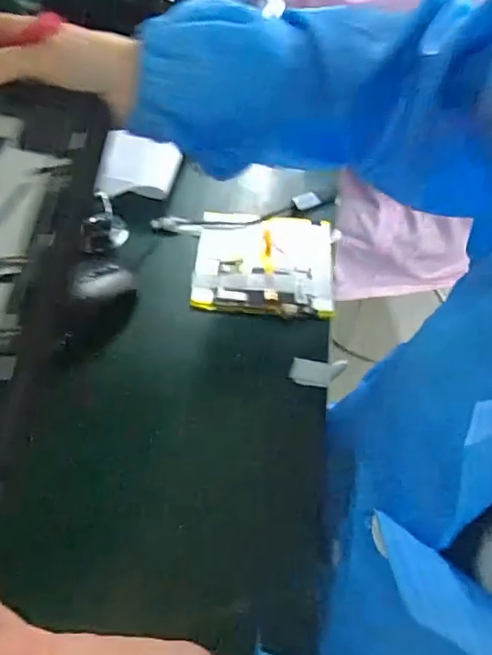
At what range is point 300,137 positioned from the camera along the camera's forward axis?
379 mm

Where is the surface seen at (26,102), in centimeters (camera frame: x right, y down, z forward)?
(-12.9, -13.3, 30.5)

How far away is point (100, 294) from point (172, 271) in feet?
0.266

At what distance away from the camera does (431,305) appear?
1.247m

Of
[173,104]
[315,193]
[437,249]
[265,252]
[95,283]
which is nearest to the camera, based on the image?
[173,104]

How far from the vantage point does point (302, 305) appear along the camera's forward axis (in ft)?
1.574

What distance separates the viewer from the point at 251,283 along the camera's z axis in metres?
0.493

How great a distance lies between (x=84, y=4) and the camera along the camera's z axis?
636mm

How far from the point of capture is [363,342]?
1.253 metres

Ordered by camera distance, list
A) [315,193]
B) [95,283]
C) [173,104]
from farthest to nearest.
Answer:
[315,193] → [95,283] → [173,104]

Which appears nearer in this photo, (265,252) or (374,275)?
(265,252)

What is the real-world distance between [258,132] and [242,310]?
17.1cm

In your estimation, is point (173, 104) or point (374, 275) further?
point (374, 275)

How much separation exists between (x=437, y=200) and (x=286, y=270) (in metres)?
0.148

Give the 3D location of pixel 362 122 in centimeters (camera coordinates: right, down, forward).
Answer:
(8.5, -15.0, 37.9)

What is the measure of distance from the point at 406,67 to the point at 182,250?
10.39 inches

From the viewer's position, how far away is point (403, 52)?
33.8 centimetres

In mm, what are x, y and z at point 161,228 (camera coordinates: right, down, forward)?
(-86, -101, 532)

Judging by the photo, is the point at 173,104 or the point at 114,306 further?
the point at 114,306

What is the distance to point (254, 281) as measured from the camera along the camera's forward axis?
0.495 metres

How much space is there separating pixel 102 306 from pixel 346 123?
24.8 cm

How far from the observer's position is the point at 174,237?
0.529m

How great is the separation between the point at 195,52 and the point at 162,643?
0.315 metres
